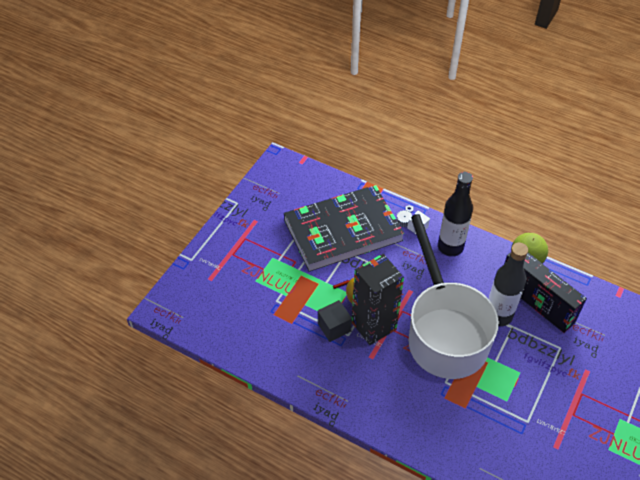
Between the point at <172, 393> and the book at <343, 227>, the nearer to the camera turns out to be the book at <343, 227>.
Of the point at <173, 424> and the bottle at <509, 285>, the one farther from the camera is the point at <173, 424>.
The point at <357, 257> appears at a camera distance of 6.0ft.
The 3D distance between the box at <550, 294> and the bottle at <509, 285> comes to 0.4ft.
